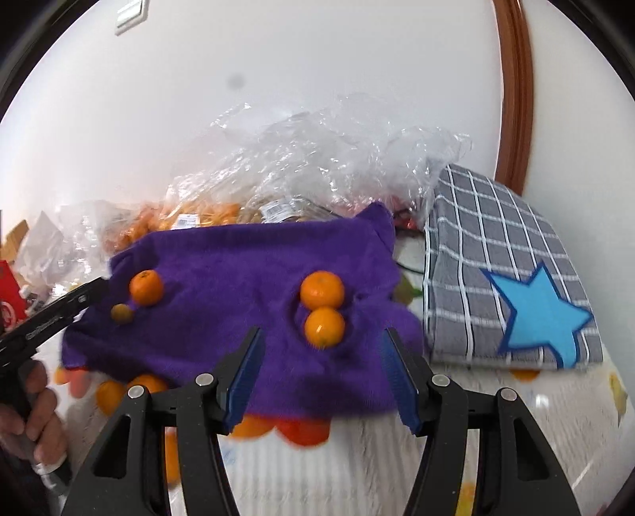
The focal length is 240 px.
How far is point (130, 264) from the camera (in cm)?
25.9
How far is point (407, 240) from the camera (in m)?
0.330
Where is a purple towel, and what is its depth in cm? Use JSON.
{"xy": [230, 280], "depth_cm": 26.6}
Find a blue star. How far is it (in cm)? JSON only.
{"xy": [528, 319], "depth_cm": 17.2}
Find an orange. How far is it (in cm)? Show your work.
Pixel: (320, 289)
Edge pixels: (300, 290), (344, 290)
Apparent span = 344 - 300 = 44 px
Real span ≈ 4.0 cm
Distance = focal length × real span / apparent span = 240 × 4.0 / 44 = 21.8 cm
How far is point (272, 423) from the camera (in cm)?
14.4
